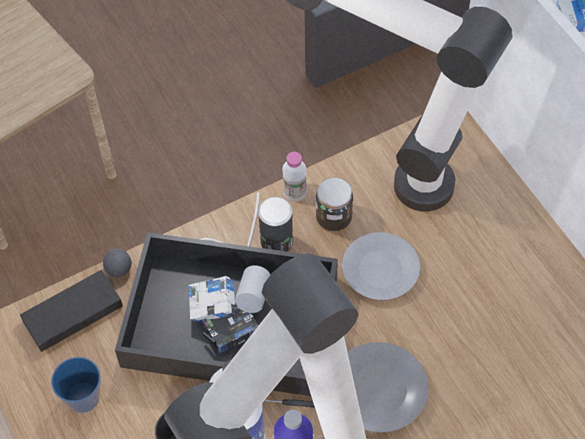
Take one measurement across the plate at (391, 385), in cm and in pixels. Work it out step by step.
Real size ≈ 17.2 cm
Edge pixels: (382, 342), (400, 427)
Size in pixels = √((400 - 382)² + (427 - 342)²) = 87 px
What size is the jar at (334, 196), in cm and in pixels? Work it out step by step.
Real size ≈ 11.0 cm
Edge pixels: (334, 178), (334, 230)
Size in pixels = 230 - 178 = 52 px
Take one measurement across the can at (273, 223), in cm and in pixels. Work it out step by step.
Real size ≈ 6.4 cm
Edge pixels: (259, 224), (292, 223)
Size in pixels = √((292 - 259)² + (224 - 223)²) = 33 px
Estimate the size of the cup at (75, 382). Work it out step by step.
Real size ≈ 9.9 cm
Edge pixels: (75, 357), (75, 411)
Size in pixels = 411 - 357 = 54 px
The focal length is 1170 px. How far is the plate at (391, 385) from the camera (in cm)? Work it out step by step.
Depth = focal length · real size / size in pixels = 1170 · 17.2 / 87 = 231.3 cm
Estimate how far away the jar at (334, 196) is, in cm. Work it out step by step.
Depth = focal length · real size / size in pixels = 1170 · 11.0 / 52 = 247.5 cm
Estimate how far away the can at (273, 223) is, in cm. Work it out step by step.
Depth = focal length · real size / size in pixels = 1170 · 6.4 / 33 = 226.9 cm
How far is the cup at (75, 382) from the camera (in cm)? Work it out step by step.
Depth = focal length · real size / size in pixels = 1170 · 9.9 / 54 = 214.5 cm
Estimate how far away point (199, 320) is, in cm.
225.6
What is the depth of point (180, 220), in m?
3.408
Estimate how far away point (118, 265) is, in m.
2.299
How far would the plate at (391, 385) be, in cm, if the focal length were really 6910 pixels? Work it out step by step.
Depth = focal length · real size / size in pixels = 6910 · 17.2 / 87 = 1366.1 cm
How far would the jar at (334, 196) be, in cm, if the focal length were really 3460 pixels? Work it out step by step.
Depth = focal length · real size / size in pixels = 3460 · 11.0 / 52 = 731.9 cm
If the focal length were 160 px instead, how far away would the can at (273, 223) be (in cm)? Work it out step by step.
Depth = focal length · real size / size in pixels = 160 · 6.4 / 33 = 31.0 cm
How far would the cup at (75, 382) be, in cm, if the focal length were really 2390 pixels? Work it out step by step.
Depth = focal length · real size / size in pixels = 2390 · 9.9 / 54 = 438.2 cm
